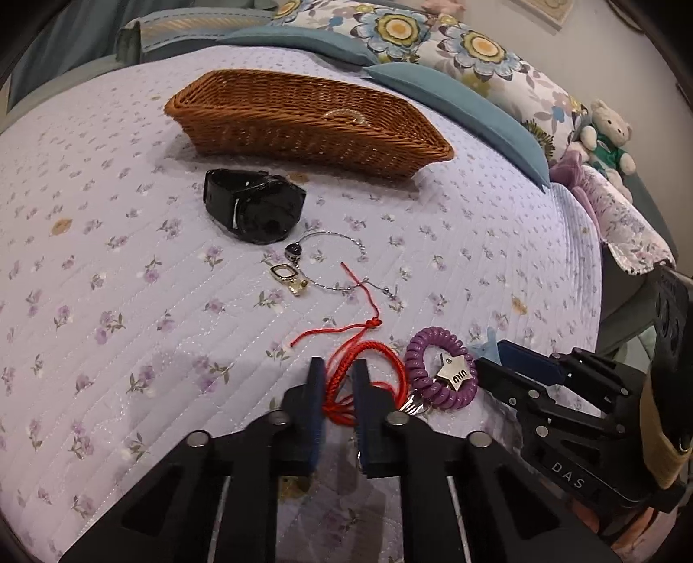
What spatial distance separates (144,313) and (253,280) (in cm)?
6.5

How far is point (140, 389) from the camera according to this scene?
9.1cm

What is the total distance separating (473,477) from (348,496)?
2.53 inches

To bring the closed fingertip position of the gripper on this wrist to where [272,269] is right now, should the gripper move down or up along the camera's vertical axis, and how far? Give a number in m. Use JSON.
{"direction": "up", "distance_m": 0.051}

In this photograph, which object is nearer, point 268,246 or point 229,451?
point 229,451

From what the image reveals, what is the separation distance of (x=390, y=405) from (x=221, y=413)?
7.2 centimetres

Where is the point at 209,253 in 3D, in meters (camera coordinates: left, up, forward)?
(0.079, 0.026, 0.145)

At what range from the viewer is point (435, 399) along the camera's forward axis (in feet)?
0.408

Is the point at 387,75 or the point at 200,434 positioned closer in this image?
the point at 200,434

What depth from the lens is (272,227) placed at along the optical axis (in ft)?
0.531

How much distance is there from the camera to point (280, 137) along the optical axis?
0.203 metres

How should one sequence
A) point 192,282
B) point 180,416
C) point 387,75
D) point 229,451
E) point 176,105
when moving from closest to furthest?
point 229,451
point 180,416
point 192,282
point 176,105
point 387,75

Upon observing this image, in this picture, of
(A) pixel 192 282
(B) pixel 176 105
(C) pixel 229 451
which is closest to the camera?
(C) pixel 229 451

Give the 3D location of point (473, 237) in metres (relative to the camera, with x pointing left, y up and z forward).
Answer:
(-0.137, 0.062, 0.250)

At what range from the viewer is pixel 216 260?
0.474ft

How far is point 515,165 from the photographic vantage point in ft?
1.840

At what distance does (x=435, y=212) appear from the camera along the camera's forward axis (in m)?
0.254

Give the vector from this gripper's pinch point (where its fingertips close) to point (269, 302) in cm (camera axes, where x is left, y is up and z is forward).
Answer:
(3.9, 3.2, 1.0)

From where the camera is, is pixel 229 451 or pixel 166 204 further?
pixel 166 204

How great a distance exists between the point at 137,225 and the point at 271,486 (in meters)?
0.174

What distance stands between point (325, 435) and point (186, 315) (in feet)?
0.294

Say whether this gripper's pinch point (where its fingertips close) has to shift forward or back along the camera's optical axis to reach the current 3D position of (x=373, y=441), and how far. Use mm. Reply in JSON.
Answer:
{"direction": "back", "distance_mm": 58}

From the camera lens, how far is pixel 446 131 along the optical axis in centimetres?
51.2

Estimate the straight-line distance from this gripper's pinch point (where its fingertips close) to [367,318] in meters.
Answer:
0.037

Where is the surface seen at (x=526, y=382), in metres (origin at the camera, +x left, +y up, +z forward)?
(-0.103, -0.047, 0.117)

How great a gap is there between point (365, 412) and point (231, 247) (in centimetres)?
12.4

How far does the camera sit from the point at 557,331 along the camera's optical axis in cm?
21.3
